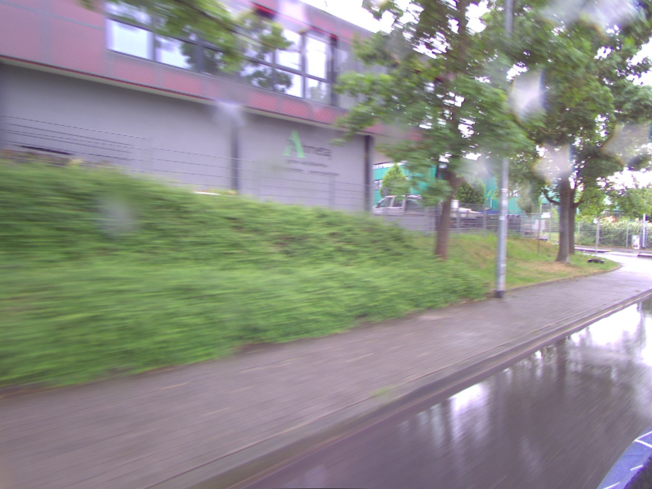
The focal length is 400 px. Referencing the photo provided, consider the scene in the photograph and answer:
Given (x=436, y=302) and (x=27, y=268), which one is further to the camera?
(x=436, y=302)

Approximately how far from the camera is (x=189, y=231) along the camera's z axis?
6212 millimetres

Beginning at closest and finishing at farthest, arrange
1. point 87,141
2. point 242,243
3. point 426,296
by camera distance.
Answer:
point 242,243
point 426,296
point 87,141

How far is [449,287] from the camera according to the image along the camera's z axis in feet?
26.2

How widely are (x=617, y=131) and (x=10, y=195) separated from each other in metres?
15.6

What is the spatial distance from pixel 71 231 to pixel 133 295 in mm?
1758

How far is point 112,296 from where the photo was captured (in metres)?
4.14

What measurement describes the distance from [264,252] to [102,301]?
10.1 ft

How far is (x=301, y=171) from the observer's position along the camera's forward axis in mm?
14081

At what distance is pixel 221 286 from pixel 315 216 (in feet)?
12.2

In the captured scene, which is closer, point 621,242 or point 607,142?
point 607,142

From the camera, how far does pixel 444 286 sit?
7959 millimetres

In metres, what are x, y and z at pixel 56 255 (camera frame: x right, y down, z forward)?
(-3.27, 0.13, 4.87)

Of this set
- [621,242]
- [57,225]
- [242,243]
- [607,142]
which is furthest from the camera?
[621,242]

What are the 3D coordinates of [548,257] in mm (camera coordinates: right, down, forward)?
(9558, 525, 17465)

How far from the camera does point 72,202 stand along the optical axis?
5577 mm

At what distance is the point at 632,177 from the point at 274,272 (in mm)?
20258

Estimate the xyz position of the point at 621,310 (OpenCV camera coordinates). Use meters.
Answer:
(6.18, 1.32, 8.53)

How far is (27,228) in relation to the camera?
4.79 m

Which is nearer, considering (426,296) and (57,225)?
(57,225)

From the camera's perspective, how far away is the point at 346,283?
6.42 metres

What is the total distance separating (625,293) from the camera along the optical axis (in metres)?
9.87

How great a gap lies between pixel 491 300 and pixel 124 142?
9.71 metres
